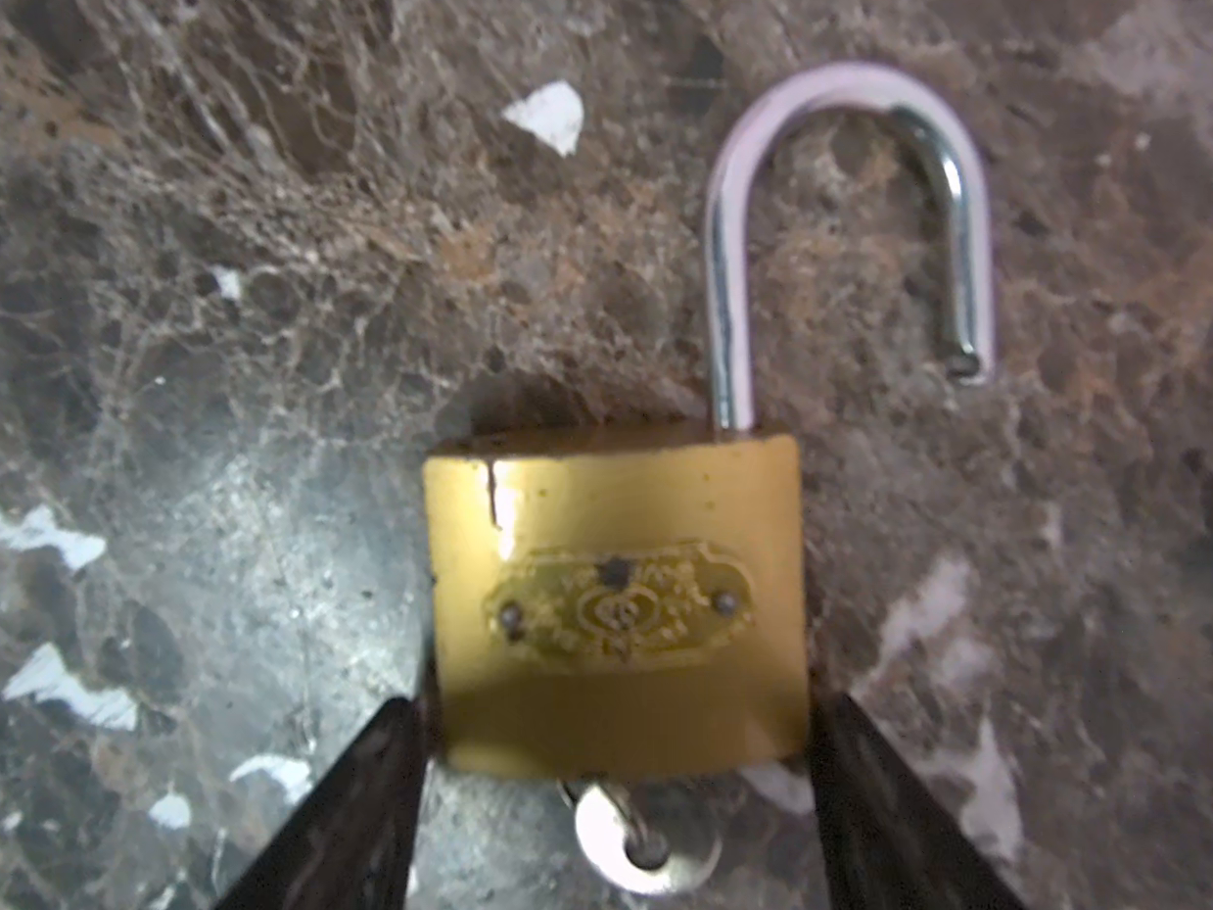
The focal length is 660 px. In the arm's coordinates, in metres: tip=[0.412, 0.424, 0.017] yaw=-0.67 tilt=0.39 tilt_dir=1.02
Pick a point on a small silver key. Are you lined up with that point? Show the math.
Small silver key: pixel (631, 846)
Where the gripper would land: (604, 734)
Gap right in the image ≈ 0.005 m
Gap up in the image ≈ -0.014 m
Image right, in the arm's axes = (cos(yaw), sin(yaw)) = (cos(-0.67), sin(-0.67)) = (0.784, -0.621)
Image up, in the arm's axes = (-sin(yaw), cos(yaw)) = (0.621, 0.784)
Move = gap right × image right + gap up × image up = 0.005 × (0.784, -0.621) + (-0.014) × (0.621, 0.784) = (-0.005, -0.014) m
Goal = tip + move = (0.412, 0.424) + (-0.005, -0.014) = (0.407, 0.410) m
Distance to move = √((-0.005)² + (-0.014)²) = 0.015 m
Lined up (within 0.02 m)? 0.015 < 0.02, so yes
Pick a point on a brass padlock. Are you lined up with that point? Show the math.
Brass padlock: pixel (617, 601)
Where the gripper would land: (604, 734)
Gap right in the image ≈ 0.002 m
Gap up in the image ≈ 0.023 m
Image right, in the arm's axes = (cos(yaw), sin(yaw)) = (cos(-0.67), sin(-0.67)) = (0.784, -0.621)
Image up, in the arm's axes = (-sin(yaw), cos(yaw)) = (0.621, 0.784)
Move = gap right × image right + gap up × image up = 0.002 × (0.784, -0.621) + 0.023 × (0.621, 0.784) = (0.016, 0.017) m
Goal = tip + move = (0.412, 0.424) + (0.016, 0.017) = (0.428, 0.441) m
Distance to move = √(0.016² + 0.017²) = 0.023 m
Lined up (within 0.02 m)? 0.023 ≥ 0.02, so no
